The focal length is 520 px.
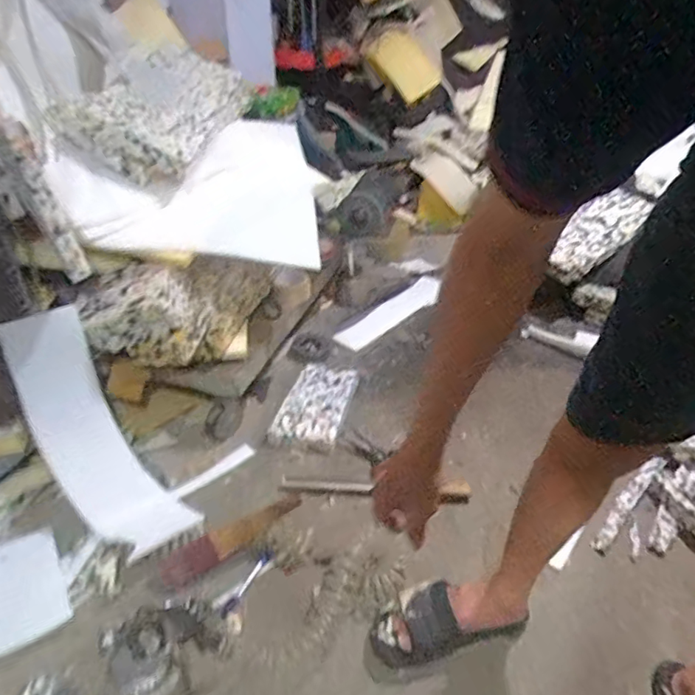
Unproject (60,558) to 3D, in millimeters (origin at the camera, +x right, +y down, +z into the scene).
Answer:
(-521, 383, 950)

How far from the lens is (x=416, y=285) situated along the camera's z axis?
6.023ft

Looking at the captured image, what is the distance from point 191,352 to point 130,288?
0.17 m

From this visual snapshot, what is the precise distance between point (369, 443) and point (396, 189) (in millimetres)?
1364

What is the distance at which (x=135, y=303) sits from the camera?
101.2cm

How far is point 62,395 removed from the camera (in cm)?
102.6

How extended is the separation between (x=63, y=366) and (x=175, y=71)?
2.777 feet

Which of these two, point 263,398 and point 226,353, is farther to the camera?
point 263,398

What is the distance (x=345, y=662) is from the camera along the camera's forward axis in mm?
833

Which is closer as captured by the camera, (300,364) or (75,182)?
(75,182)

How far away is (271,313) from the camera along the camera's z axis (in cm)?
132.8

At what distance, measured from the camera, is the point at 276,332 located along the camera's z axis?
134.9 centimetres

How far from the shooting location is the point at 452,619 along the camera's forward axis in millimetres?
854

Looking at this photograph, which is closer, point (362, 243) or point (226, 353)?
point (226, 353)

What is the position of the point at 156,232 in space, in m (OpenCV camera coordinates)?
(-0.436, -0.261, 1.194)

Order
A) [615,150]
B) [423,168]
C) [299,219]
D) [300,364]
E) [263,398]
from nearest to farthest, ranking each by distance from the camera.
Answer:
[615,150], [263,398], [300,364], [299,219], [423,168]

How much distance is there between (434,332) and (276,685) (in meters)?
1.07

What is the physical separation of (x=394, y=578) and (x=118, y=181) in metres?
0.94

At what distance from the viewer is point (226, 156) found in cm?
131.4

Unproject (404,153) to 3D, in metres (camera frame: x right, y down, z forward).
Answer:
(0.268, -0.908, 2.456)

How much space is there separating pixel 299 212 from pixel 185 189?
54.7cm

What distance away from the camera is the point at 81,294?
105.3 centimetres

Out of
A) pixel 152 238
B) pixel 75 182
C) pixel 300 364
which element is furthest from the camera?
pixel 300 364
